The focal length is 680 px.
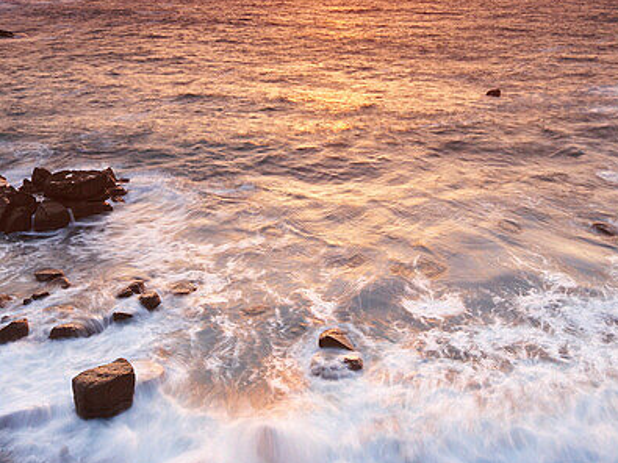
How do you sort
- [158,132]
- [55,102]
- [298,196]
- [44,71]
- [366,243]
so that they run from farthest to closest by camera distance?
[44,71] → [55,102] → [158,132] → [298,196] → [366,243]

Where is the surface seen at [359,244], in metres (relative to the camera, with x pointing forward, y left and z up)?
(16.96, -1.27, -0.26)

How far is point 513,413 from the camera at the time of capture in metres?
10.6

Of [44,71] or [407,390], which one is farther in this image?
[44,71]

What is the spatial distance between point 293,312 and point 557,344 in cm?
503

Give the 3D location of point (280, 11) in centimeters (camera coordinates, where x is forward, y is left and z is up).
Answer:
(7547, 305, 2505)

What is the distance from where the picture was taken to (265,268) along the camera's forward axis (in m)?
15.9

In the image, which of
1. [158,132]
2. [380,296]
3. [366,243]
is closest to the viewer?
[380,296]

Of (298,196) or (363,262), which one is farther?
(298,196)

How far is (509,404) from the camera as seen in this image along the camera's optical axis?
10.8 metres

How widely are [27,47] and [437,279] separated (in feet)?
145

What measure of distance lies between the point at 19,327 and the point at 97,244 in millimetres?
4626

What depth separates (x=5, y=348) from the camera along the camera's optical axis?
12.7 metres

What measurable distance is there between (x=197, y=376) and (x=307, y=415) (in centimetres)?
219

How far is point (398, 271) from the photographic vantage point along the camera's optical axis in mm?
15430

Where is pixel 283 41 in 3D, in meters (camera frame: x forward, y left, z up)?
(53.76, 1.91, 15.41)

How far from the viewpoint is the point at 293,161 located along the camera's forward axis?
24.0 m

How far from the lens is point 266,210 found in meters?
19.6

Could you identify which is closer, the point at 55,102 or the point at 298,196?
the point at 298,196

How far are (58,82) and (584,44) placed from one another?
35.8 metres

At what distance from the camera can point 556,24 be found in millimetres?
59666

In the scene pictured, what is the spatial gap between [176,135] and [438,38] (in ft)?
109

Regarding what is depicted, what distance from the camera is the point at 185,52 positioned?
4822cm
